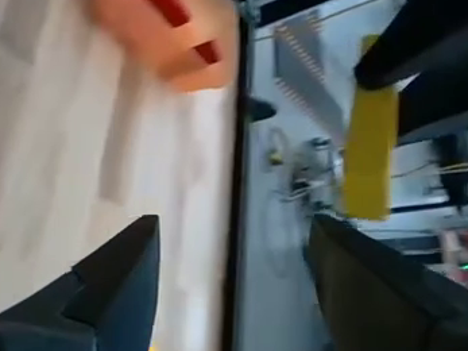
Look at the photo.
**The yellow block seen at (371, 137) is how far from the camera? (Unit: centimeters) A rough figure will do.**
It's 16 centimeters away.

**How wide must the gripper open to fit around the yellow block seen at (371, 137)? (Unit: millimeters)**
My estimate is 15 millimeters.

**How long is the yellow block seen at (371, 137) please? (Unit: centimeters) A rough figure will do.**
It comes to about 5 centimeters.

